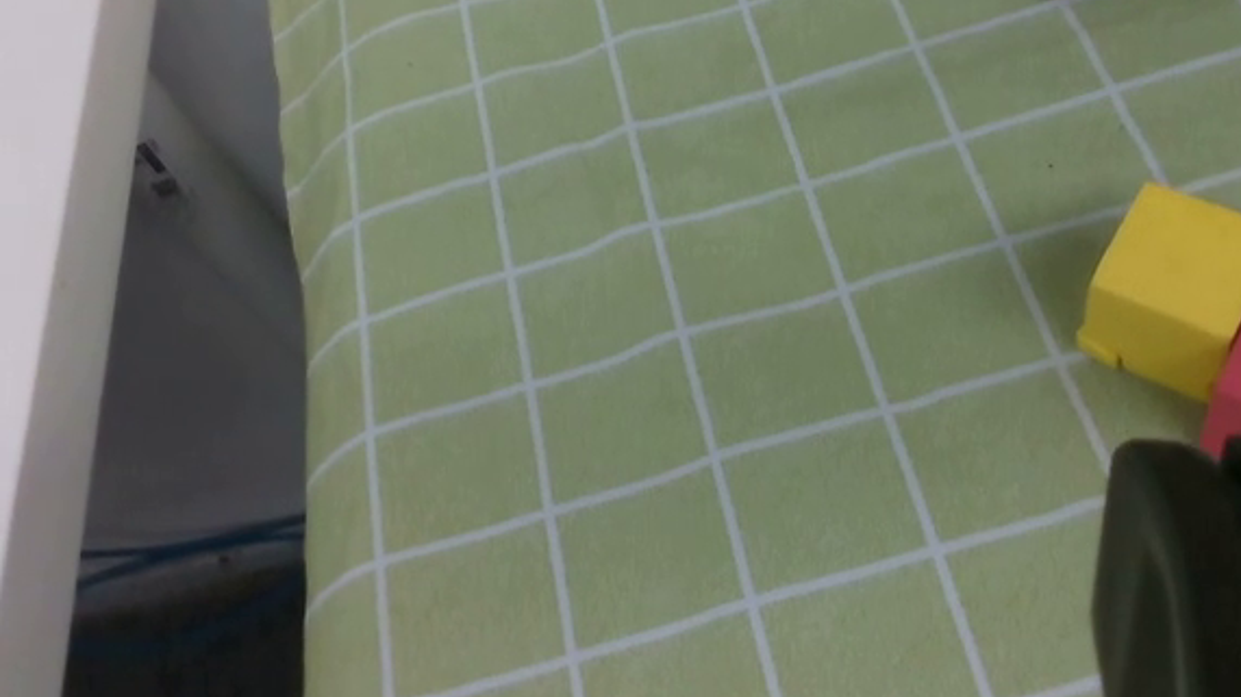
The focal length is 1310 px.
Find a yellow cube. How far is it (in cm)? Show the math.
Location: (1185, 263)
Edge pixels: (1143, 375), (1209, 203)
Span in pixels = sqrt((1209 - 1143)^2 + (375 - 203)^2) = 184 px
True span: about 4.8 cm
Distance = focal length * true span / span in pixels = 1310 * 4.8 / 184 = 34.2 cm
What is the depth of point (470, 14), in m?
0.483
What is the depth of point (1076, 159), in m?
0.396
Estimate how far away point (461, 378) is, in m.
0.393
